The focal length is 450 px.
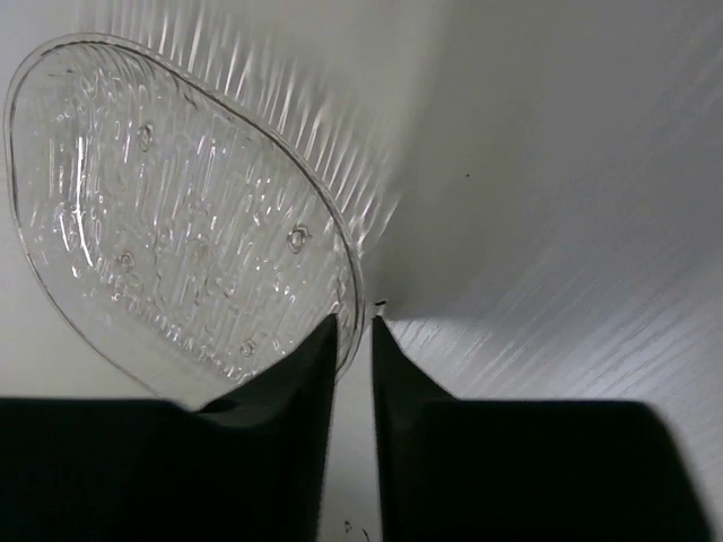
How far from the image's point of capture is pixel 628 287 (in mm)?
118

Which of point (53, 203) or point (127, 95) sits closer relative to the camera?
point (127, 95)

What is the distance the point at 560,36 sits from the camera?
10.0 cm

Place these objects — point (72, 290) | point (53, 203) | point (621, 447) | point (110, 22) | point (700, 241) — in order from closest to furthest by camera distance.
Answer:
point (621, 447) < point (700, 241) < point (110, 22) < point (53, 203) < point (72, 290)

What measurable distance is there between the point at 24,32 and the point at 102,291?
10.6 cm

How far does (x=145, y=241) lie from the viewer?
0.578ft

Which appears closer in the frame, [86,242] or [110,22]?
[110,22]

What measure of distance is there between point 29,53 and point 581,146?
0.186m

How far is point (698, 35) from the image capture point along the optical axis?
9.1 cm

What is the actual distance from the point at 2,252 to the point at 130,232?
0.329ft

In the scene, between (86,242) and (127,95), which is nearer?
(127,95)

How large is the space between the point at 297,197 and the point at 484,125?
0.202 feet

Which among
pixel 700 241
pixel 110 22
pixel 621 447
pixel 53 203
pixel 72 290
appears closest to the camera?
pixel 621 447

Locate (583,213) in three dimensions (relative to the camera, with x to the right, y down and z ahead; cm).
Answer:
(5.5, -1.4, 11.5)

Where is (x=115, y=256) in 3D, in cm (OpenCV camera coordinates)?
(-10.9, -0.5, 18.7)

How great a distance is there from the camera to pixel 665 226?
0.109 metres

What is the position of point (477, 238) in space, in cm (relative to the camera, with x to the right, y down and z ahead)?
(3.0, -0.8, 12.8)

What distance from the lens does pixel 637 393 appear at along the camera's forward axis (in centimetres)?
13.0

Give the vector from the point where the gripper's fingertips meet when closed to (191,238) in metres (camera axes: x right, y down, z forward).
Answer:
(-0.062, -0.030, 0.017)

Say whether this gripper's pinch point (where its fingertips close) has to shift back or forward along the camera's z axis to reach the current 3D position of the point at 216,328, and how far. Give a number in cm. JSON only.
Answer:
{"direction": "forward", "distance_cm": 3.6}

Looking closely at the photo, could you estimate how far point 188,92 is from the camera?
0.458 ft

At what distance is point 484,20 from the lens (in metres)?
0.104

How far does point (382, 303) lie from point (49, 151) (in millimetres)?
146

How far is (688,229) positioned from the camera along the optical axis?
0.107 metres

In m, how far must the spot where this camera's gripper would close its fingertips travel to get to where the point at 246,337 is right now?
0.056

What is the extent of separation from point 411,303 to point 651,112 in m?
0.083

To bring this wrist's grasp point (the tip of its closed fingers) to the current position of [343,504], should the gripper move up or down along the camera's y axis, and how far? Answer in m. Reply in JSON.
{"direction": "down", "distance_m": 0.095}
